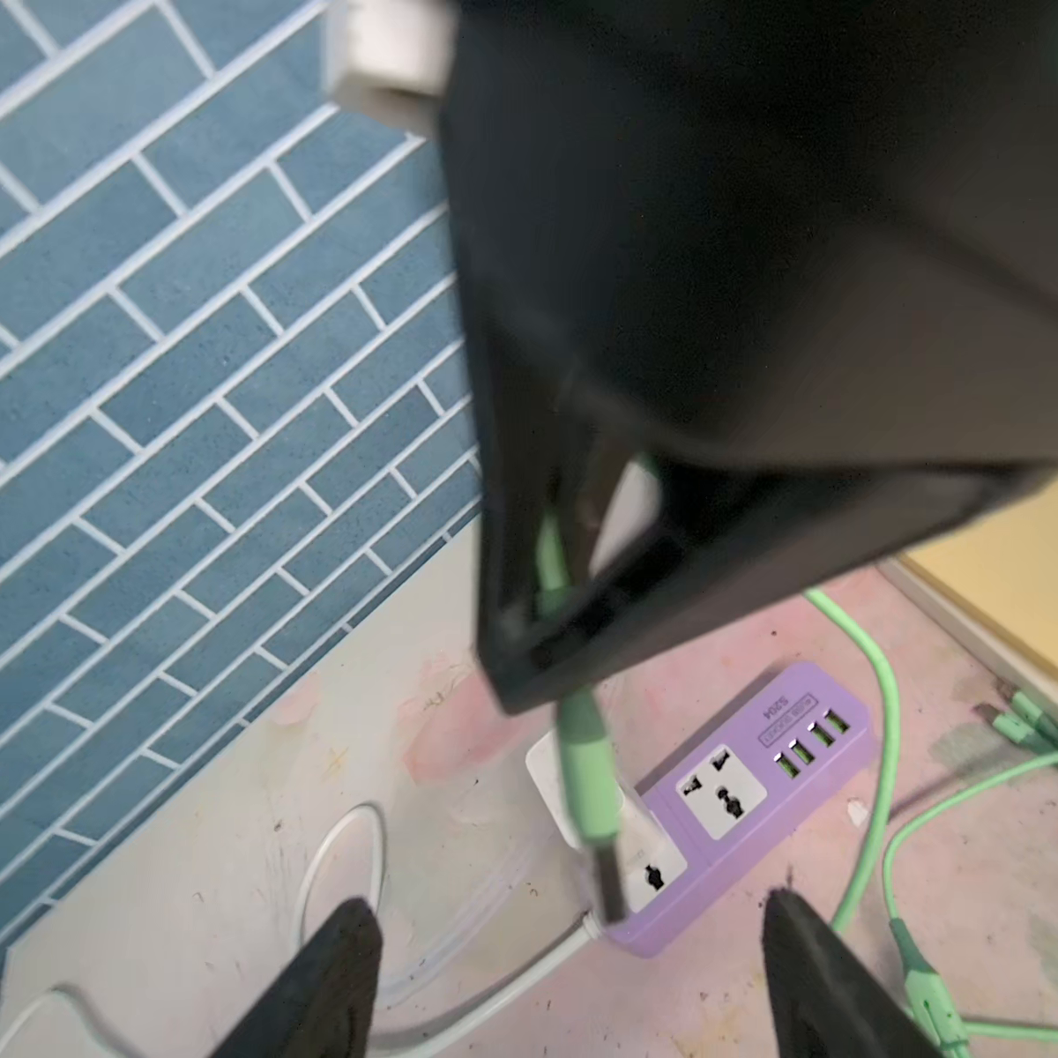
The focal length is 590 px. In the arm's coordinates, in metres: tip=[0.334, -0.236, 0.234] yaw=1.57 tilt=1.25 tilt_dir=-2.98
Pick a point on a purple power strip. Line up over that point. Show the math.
Purple power strip: pixel (801, 711)
Spot straight below the gripper: (796, 1052)
Error right in the picture ≈ 0.038 m
Error up in the picture ≈ 0.125 m
Picture right, in the arm's axes = (cos(yaw), sin(yaw)) = (cos(1.57), sin(1.57)) = (0.001, 1.000)
Picture up, in the arm's axes = (-sin(yaw), cos(yaw)) = (-1.000, 0.001)
Move = error right × picture right + error up × picture up = 0.038 × (0.001, 1.000) + 0.125 × (-1.000, 0.001) = (-0.125, 0.038) m
New position = tip + move = (0.334, -0.236) + (-0.125, 0.038) = (0.209, -0.198) m
Distance to move = √((-0.125)² + 0.038²) = 0.131 m
Already lined up (within 0.02 m)? 0.131 ≥ 0.02, so no
